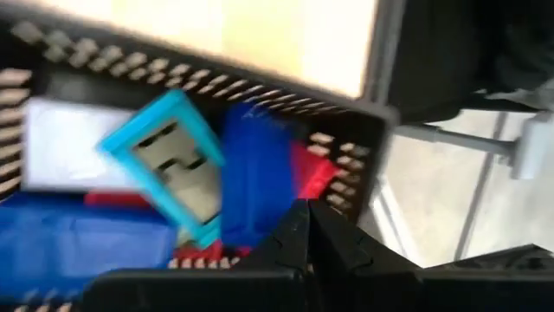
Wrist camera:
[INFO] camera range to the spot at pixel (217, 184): 124mm
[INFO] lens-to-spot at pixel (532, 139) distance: 420mm
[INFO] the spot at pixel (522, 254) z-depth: 284mm
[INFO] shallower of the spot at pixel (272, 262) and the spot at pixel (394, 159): the spot at pixel (272, 262)
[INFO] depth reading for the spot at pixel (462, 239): 1427mm
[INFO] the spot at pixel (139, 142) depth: 107mm
